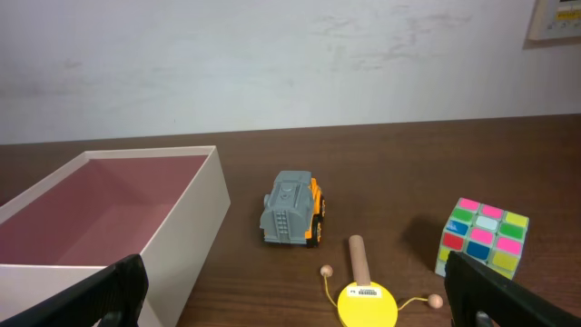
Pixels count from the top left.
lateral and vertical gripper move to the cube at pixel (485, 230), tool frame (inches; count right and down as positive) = [+7, +3]
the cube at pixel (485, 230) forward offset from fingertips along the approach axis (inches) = 5
